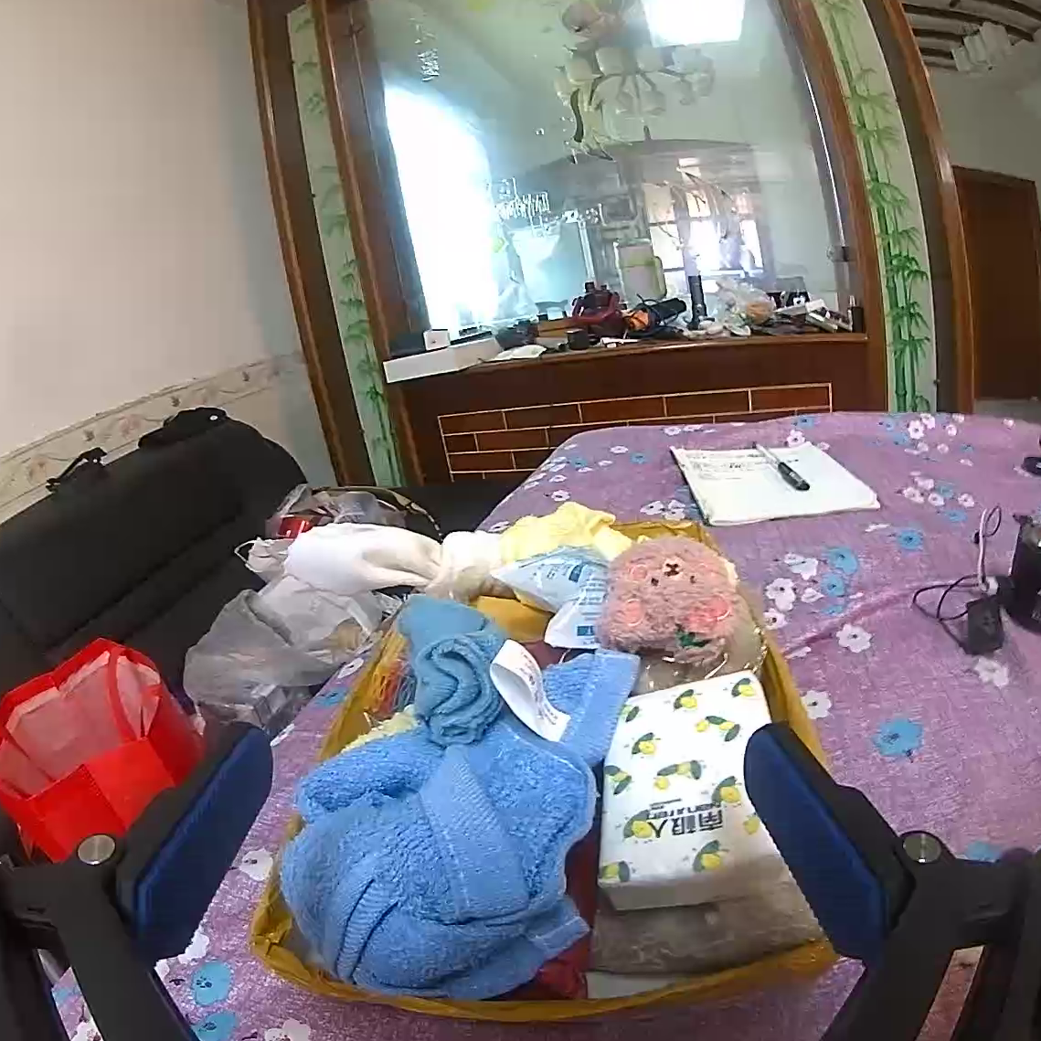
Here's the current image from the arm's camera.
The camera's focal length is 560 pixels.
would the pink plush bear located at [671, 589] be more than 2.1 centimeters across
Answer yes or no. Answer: Yes.
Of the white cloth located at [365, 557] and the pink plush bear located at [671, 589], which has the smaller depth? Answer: The pink plush bear.
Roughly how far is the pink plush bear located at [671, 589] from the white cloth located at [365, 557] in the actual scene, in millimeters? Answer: 179 millimeters.
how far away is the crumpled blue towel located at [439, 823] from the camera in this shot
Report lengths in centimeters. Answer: 13 centimeters.
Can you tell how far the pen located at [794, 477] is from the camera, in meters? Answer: 0.49 meters.
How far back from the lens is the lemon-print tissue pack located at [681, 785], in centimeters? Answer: 15 centimeters.
